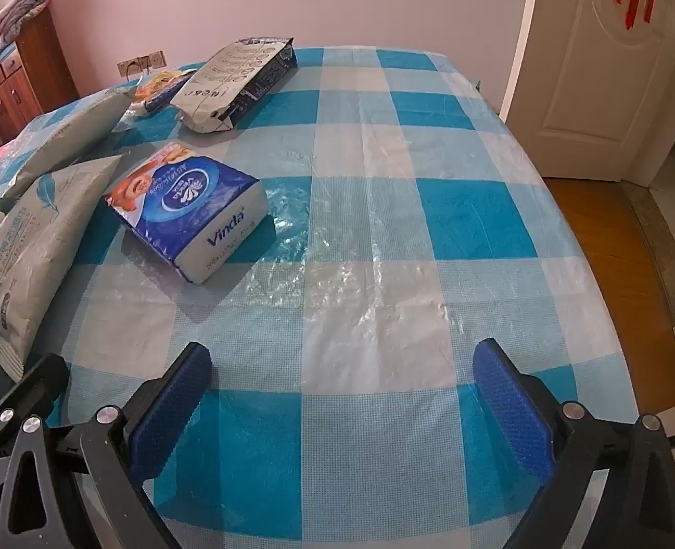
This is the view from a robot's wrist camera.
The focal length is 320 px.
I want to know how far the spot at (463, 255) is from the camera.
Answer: 13.9 cm or so.
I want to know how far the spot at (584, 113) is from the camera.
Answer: 75.2 cm or so.
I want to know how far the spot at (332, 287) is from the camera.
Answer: 13.2 cm or so.
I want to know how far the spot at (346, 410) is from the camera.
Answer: 10.5 cm or so.
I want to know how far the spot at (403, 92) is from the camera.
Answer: 22.7 cm or so.
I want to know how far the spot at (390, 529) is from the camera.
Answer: 8.1 cm or so.
